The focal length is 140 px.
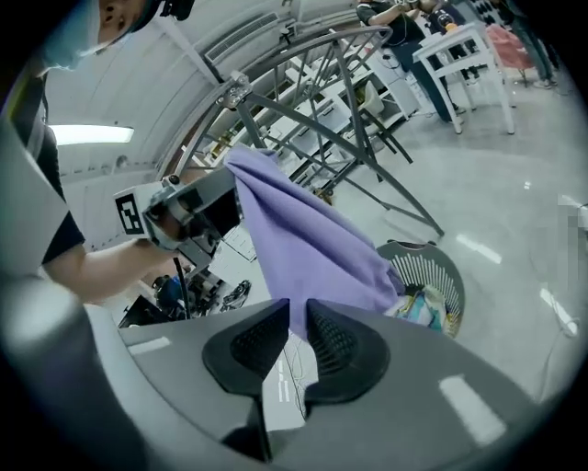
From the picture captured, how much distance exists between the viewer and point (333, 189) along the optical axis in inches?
74.65

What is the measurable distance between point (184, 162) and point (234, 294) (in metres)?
1.751

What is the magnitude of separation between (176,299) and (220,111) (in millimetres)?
2783

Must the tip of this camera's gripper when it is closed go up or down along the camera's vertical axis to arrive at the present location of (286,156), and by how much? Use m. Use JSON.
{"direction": "up", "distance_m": 1.036}

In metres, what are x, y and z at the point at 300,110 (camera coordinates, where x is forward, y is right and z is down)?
(1.504, 0.064, -1.605)

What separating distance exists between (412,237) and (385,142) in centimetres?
126.1

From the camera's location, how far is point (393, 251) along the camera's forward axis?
37.7 cm

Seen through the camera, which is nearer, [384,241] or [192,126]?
[384,241]

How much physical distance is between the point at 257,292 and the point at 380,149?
2.481 m

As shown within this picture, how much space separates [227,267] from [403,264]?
7.241ft

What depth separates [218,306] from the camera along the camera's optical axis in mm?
2116

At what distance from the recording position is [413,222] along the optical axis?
25.83 inches

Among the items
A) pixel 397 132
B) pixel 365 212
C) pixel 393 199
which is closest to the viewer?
pixel 393 199

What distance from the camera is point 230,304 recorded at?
4.679ft

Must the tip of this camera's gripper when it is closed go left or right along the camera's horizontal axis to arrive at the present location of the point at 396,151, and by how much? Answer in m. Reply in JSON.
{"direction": "right", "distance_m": 1.167}

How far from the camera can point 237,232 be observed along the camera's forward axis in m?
2.189

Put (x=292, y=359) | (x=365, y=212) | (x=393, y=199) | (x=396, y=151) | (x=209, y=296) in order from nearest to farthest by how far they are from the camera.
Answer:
(x=292, y=359), (x=393, y=199), (x=365, y=212), (x=396, y=151), (x=209, y=296)

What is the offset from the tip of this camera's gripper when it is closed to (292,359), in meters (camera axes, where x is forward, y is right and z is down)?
(0.501, -0.012, 0.651)

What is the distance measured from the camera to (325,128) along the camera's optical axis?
294mm

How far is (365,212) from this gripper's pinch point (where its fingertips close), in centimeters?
112.8

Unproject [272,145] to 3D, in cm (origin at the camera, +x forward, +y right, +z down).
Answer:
(162.5, -30.7, -111.4)

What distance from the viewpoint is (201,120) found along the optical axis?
1.813m

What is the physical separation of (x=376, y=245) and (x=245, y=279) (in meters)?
1.973

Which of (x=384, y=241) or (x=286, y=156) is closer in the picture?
(x=384, y=241)

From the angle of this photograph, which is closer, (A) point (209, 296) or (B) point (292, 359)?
(B) point (292, 359)

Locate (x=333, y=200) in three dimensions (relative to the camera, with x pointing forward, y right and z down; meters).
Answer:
(1.692, 0.465, -0.397)

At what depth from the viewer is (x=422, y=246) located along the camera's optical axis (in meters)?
0.309
